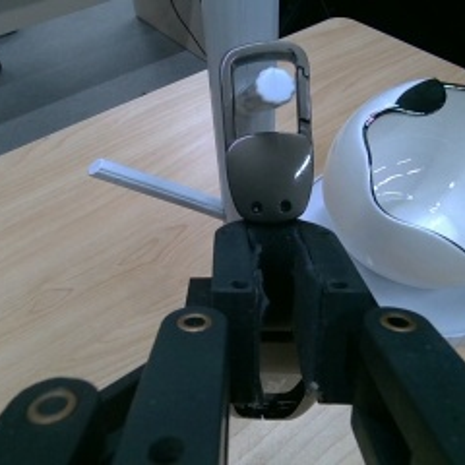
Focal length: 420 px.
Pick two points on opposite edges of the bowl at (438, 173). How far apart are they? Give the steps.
Actual size ≈ 12.2 cm
Edges: (435, 80), (435, 287)
Apparent size = 287 - 80 = 207 px
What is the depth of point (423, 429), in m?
0.053
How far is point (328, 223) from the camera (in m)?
0.317
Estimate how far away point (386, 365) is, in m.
0.064
